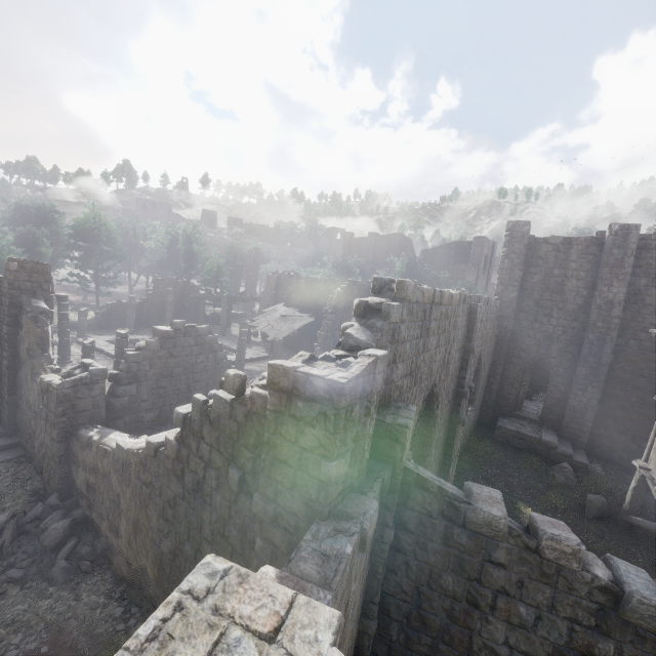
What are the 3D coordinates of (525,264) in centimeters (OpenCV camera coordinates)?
(1221, -390, 2030)

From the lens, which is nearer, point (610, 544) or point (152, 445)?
point (152, 445)

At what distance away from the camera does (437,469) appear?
41.8 ft

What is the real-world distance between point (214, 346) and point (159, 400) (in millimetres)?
3141

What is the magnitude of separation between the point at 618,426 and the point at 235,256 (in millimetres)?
63207

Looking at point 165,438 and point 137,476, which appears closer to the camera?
point 165,438

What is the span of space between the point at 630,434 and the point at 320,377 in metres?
22.2

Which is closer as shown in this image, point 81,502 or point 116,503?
point 116,503

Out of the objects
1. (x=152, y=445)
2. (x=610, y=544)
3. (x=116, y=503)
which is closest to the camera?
(x=152, y=445)

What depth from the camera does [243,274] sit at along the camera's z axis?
66.6m

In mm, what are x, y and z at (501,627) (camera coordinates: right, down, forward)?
(3120, 5384, 5891)

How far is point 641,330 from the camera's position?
17594 mm

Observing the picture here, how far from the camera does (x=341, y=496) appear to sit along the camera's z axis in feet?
16.0

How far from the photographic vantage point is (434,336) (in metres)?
8.85

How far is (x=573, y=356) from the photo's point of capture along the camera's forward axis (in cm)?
1922

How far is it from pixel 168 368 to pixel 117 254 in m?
29.6

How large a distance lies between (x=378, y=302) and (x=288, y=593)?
14.8ft

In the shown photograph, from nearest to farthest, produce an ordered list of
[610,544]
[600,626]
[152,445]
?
[600,626], [152,445], [610,544]

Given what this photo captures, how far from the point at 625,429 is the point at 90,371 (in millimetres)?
25555

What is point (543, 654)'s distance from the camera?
568 cm

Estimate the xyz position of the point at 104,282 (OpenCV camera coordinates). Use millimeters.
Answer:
(-24453, -4980, 35812)

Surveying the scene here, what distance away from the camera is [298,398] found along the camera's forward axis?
4.65 m

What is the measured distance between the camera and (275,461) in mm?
5000
